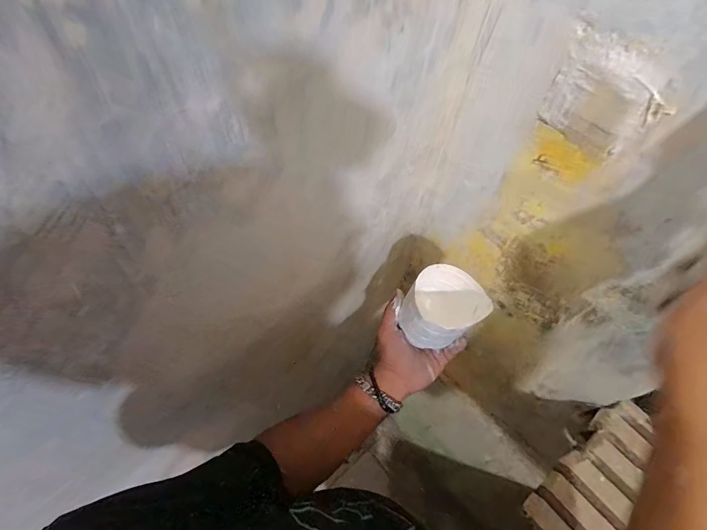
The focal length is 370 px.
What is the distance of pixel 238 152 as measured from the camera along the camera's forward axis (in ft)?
0.828

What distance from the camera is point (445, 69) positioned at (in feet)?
1.183

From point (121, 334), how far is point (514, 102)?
16.92 inches

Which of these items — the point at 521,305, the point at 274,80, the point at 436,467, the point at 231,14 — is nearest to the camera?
the point at 231,14

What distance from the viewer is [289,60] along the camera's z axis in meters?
0.230

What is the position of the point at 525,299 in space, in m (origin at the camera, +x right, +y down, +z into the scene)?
(0.248, 0.050, 0.528)

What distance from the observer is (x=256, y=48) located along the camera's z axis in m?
0.207

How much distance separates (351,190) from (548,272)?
27.8 cm

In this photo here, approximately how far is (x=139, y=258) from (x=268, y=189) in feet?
0.359

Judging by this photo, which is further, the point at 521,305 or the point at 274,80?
the point at 521,305

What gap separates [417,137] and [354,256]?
0.187 m

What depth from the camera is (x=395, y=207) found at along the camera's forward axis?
1.707ft

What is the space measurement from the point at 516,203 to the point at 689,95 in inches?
7.52

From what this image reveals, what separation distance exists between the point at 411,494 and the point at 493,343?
90.5 cm

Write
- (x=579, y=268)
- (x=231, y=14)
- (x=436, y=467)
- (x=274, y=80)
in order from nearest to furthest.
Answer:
1. (x=231, y=14)
2. (x=274, y=80)
3. (x=579, y=268)
4. (x=436, y=467)

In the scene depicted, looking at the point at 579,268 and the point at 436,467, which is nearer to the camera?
the point at 579,268

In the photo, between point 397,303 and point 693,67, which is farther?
point 397,303

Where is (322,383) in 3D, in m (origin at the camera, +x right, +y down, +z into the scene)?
(-0.063, 0.242, 0.748)

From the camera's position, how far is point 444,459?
126.1cm

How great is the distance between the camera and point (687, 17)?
0.840 ft

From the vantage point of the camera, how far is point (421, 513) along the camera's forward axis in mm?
1196

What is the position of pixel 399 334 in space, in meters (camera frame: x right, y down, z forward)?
(0.060, 0.092, 0.485)

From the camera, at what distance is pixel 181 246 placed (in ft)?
0.906
